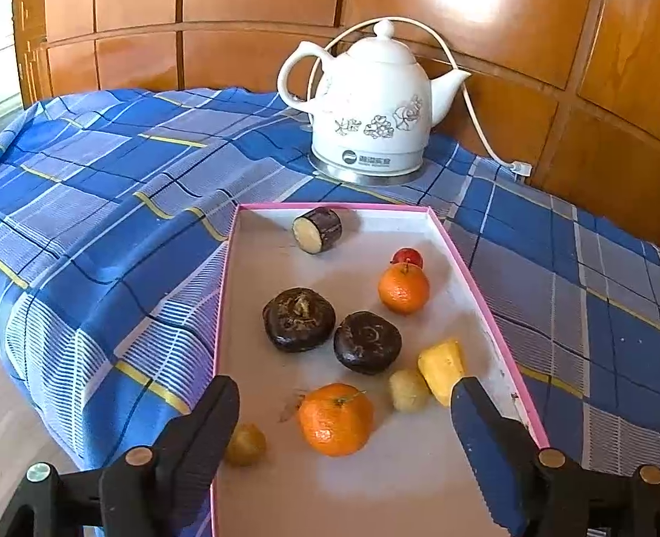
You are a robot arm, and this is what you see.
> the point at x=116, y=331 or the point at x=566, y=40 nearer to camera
the point at x=116, y=331
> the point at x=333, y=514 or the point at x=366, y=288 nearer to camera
the point at x=333, y=514
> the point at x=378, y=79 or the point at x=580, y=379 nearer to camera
the point at x=580, y=379
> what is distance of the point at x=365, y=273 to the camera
approximately 0.316 m
